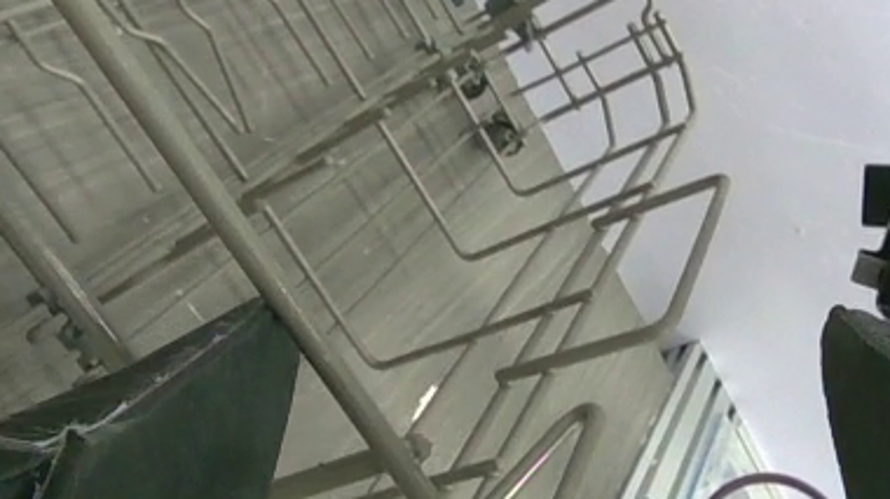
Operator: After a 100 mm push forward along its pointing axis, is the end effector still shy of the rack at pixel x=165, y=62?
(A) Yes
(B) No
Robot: A
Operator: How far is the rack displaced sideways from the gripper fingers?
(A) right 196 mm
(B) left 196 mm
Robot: B
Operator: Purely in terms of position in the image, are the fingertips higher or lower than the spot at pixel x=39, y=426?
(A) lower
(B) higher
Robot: B
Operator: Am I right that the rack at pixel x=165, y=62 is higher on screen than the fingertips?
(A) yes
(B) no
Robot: A
